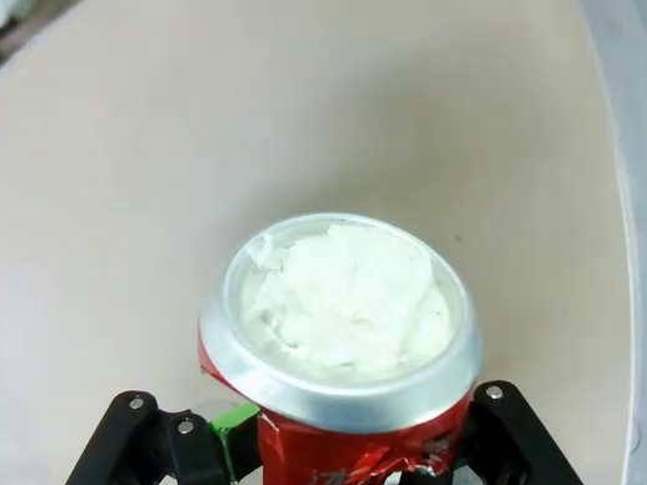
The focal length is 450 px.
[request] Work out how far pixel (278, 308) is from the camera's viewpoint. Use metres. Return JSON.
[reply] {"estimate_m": 0.10}
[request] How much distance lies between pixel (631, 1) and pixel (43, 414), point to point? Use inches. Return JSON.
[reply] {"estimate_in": 53}
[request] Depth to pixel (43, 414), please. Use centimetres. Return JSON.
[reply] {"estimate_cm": 29}
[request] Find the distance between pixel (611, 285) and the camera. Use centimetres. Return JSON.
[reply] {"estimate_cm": 22}
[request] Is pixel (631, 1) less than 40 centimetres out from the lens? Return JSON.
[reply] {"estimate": false}
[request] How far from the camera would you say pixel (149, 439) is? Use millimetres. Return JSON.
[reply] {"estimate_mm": 102}
